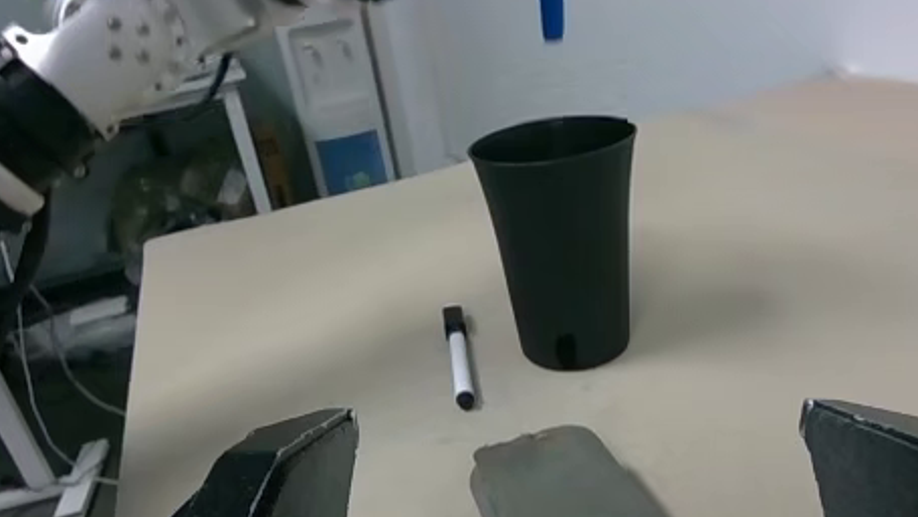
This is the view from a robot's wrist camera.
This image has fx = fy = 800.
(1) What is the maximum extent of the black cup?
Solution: 5.1 inches
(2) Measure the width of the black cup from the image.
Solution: 2.5 inches
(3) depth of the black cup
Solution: 15.2 inches
